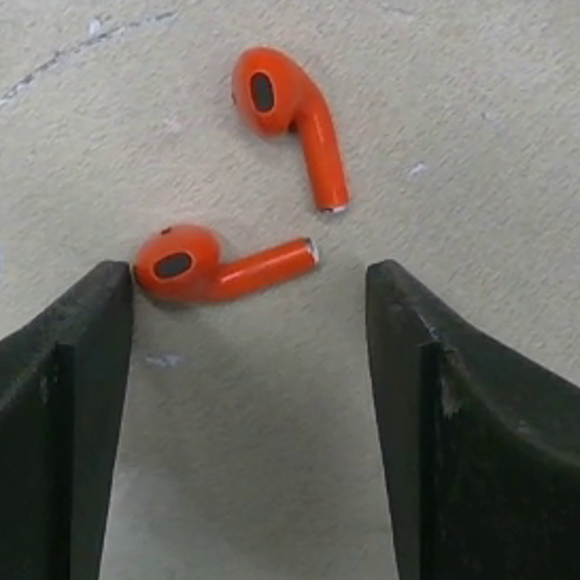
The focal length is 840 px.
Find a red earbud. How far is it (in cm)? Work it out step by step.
Position in the image: (275, 94)
Edges: (243, 56), (345, 181)
Span in the image = √((345 − 243)² + (181 − 56)²) = 161 px
Physical span ≈ 2.9 cm
Distance = focal length × physical span ÷ span in the image = 840 × 2.9 ÷ 161 = 15.1 cm
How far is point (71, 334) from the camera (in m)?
0.107
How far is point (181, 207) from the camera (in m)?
0.153
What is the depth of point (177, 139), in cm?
15.2
